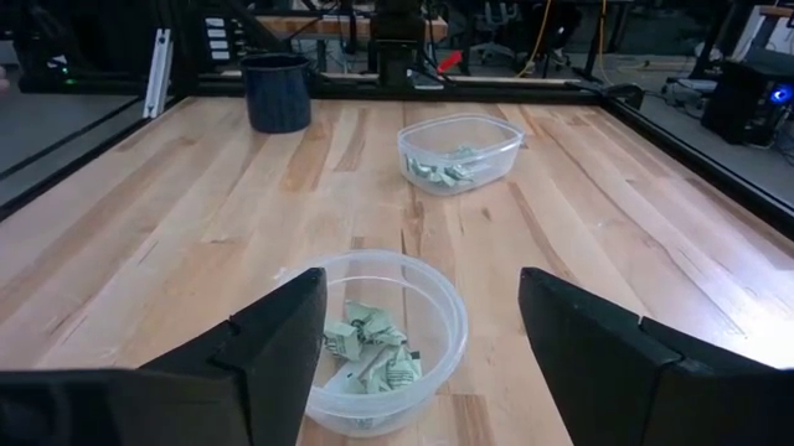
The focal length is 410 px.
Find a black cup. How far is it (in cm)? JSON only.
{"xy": [276, 92], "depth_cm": 52.7}
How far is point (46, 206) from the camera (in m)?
0.39
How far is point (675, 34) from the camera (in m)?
4.15
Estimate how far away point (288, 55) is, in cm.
57.5
